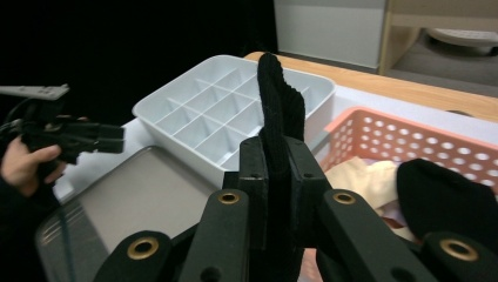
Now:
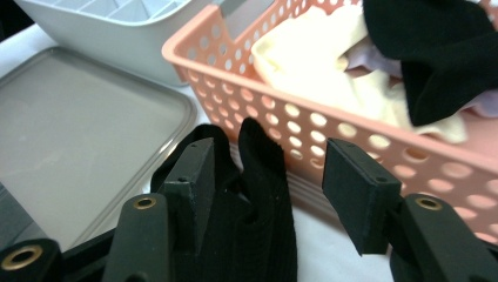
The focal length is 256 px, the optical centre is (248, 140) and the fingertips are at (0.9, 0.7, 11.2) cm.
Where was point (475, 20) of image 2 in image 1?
[488, 210]
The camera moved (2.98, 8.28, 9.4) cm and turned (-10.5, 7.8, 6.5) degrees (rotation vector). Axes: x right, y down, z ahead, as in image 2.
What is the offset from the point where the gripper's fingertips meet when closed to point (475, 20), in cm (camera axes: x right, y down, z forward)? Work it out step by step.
Same point in image 1: (488, 210)
Lens distortion: small
With the camera's turn undone = (488, 210) rotated by (10.5, -7.8, -6.5) degrees = (428, 135)
Parallax in y = 135 - 20 = 115 px
Pixels from centre = 135 - 140 = -5 px
Depth = (focal length × move down - pixels from centre × move ahead) / parallax = (256 × 8.28 - (-5) × 9.4) / 115 = (2119.68 - (-47)) / 115 = 2166.68 / 115 = 18.8 cm
Right of the camera ≈ 16.8 cm
Down from the camera ≈ -9.0 cm
From the fingertips = (right, down, depth) - fingertips = (16.8, -9.0, 18.8) - (0.9, 0.7, 11.2) = (15.9, -9.7, 7.6) cm
If I closed now, would that point be between the fingertips? no
